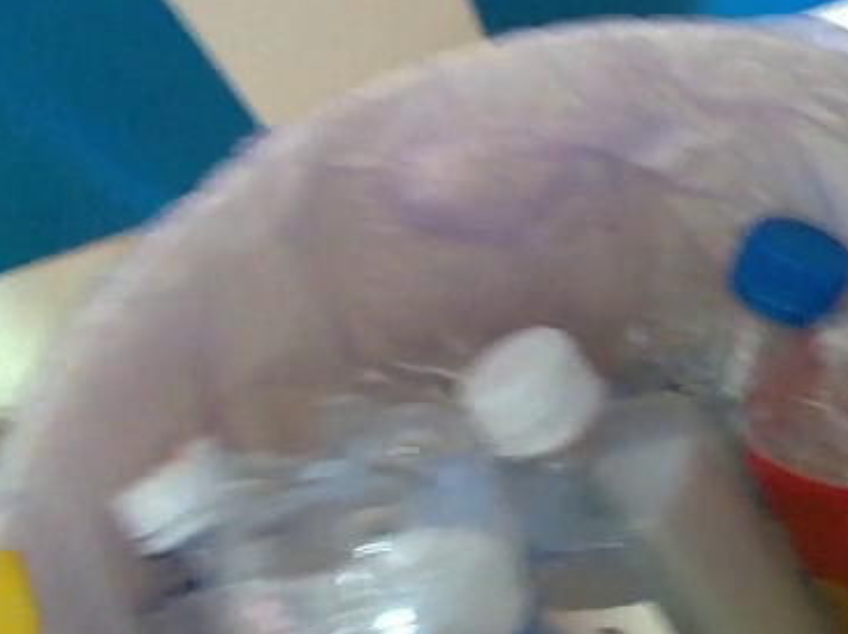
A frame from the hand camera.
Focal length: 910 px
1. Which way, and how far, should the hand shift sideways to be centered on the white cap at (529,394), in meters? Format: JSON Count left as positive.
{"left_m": -0.012}
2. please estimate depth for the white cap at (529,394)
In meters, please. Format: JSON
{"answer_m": 0.219}
